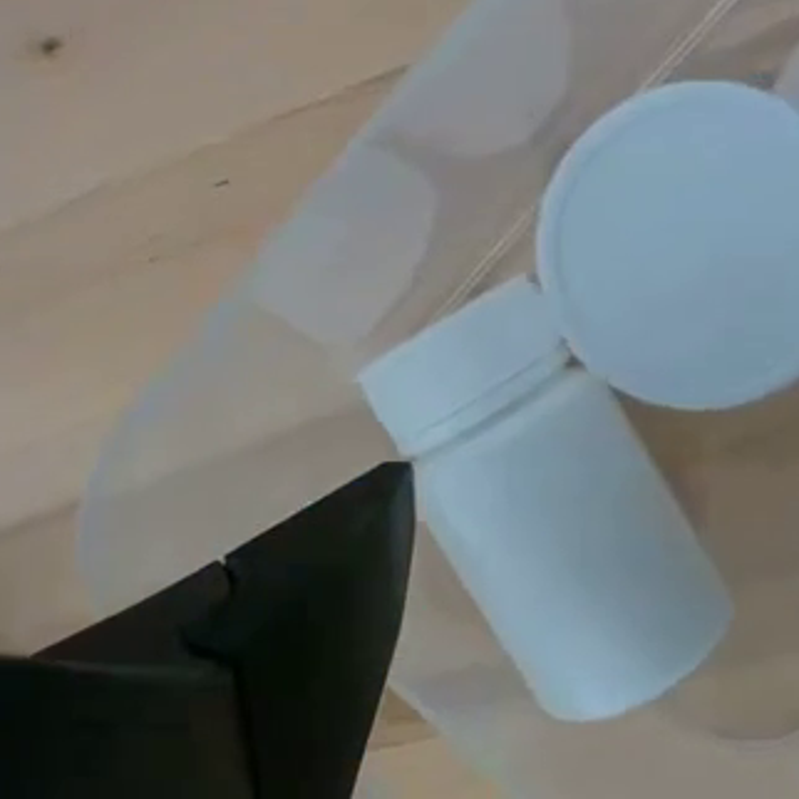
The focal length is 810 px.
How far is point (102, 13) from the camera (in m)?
0.169
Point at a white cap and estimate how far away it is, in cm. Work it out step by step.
Position in the image: (482, 356)
Opposite edges: (439, 323), (493, 413)
Span in pixels = sqrt((493 - 439)^2 + (413 - 323)^2) = 105 px
True span: about 1.6 cm
Depth = focal length * true span / span in pixels = 810 * 1.6 / 105 = 12.3 cm
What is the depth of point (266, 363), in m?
0.178
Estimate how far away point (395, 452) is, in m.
0.178
